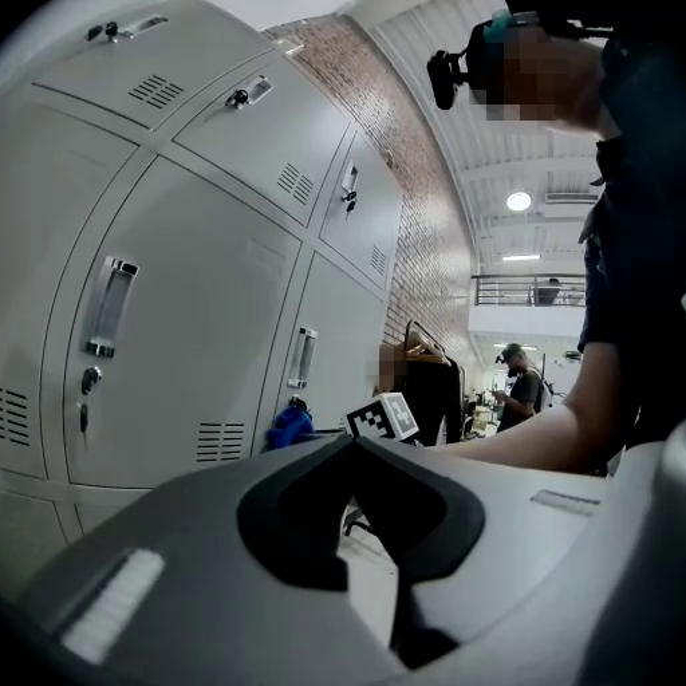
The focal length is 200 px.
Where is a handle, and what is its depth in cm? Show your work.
Position in the image: (306, 343)
Edges: (295, 388), (309, 330)
Size in the image = √((309 - 295)² + (388 - 330)²) = 60 px
Real size ≈ 10.6 cm
Distance from the camera = focal length · real size / size in the image = 200 · 10.6 / 60 = 35.3 cm
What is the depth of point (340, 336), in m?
0.433
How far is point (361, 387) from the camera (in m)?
0.498
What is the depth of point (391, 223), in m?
0.590
